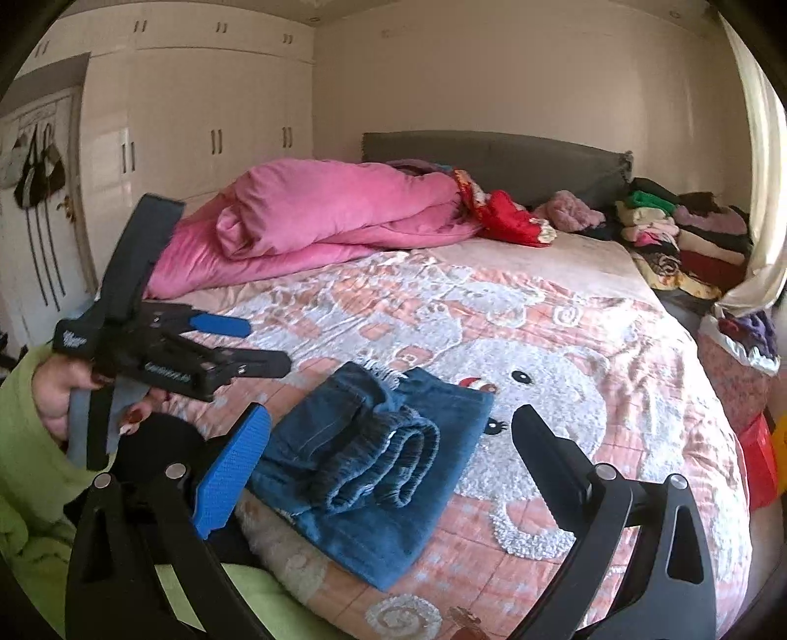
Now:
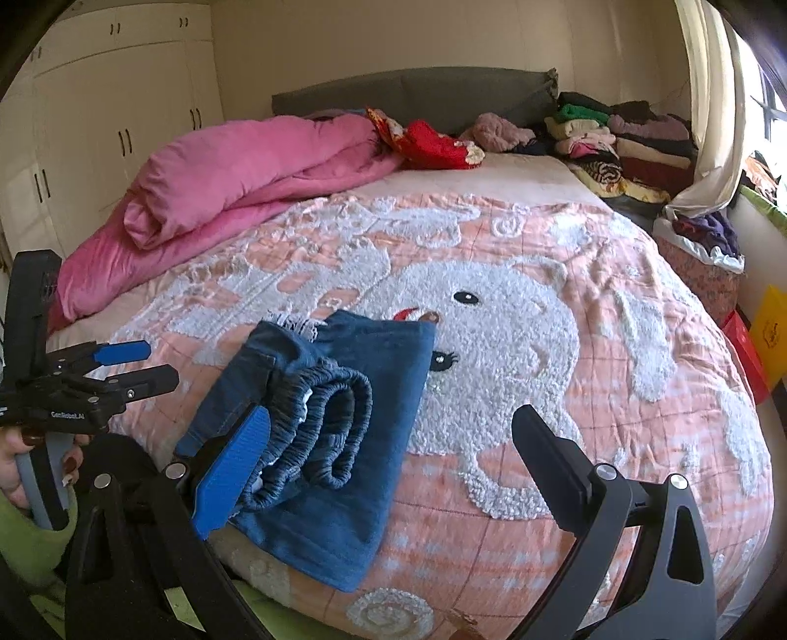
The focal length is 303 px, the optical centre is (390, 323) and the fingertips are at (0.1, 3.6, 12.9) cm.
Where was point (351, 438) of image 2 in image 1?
[417, 472]
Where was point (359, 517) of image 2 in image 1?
[406, 533]
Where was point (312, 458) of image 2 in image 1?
[383, 481]
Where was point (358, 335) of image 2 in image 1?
[432, 393]
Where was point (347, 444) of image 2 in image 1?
[413, 476]
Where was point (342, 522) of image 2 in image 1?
[392, 535]
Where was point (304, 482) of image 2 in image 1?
[371, 498]
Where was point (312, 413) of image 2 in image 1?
[392, 447]
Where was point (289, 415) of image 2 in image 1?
[375, 445]
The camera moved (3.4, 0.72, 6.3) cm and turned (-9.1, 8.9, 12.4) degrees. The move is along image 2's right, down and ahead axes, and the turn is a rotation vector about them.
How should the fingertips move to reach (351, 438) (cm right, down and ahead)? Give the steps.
In image 1: (417, 472)
Lens distortion: too large to triangulate
Estimated depth ≈ 19.4 cm
Right of the camera ≈ -2.7 cm
Down from the camera ≈ 7.8 cm
Offset = (right, down, depth) - fingertips = (-2.7, 7.8, 19.4) - (0.1, 3.6, 12.9) = (-2.8, 4.2, 6.5) cm
Between the fingers? no
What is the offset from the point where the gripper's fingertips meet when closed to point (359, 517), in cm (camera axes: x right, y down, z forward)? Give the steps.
In image 1: (406, 533)
Lens distortion: too large to triangulate
Estimated depth ≈ 17.4 cm
Right of the camera ≈ -2.1 cm
Down from the camera ≈ 13.1 cm
Offset = (right, down, depth) - fingertips = (-2.1, 13.1, 17.4) - (0.1, 3.6, 12.9) = (-2.2, 9.5, 4.5) cm
Between the fingers? no
